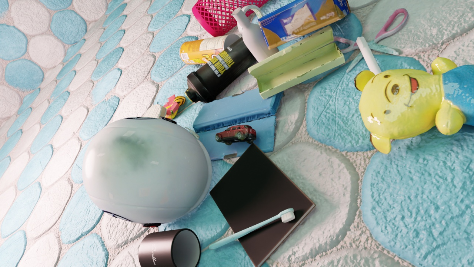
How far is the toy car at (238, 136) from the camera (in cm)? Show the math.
Edge pixels: (215, 136), (256, 133)
Actual size parallel to the image plane ≈ 8.7 cm
Size in pixels = √((256 − 215)² + (136 − 133)²) = 41 px
Focal length ≈ 340 px
Distance from the camera = focal length × actual size / size in pixels = 340 × 8.7 / 41 = 72.1 cm
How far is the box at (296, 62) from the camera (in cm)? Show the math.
Edge pixels: (257, 83), (336, 44)
Actual size parallel to the image plane ≈ 18.6 cm
Size in pixels = √((336 − 257)² + (83 − 44)²) = 88 px
Distance from the camera = focal length × actual size / size in pixels = 340 × 18.6 / 88 = 71.9 cm
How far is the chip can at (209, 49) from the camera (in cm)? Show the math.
Edge pixels: (179, 48), (239, 38)
Actual size parallel to the image plane ≈ 18.3 cm
Size in pixels = √((239 − 179)² + (48 − 38)²) = 61 px
Distance from the camera = focal length × actual size / size in pixels = 340 × 18.3 / 61 = 102.0 cm
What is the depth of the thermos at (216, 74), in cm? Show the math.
Edge pixels: (187, 97), (250, 52)
Actual size parallel to the image plane ≈ 20.4 cm
Size in pixels = √((250 − 187)² + (97 − 52)²) = 77 px
Distance from the camera = focal length × actual size / size in pixels = 340 × 20.4 / 77 = 90.1 cm
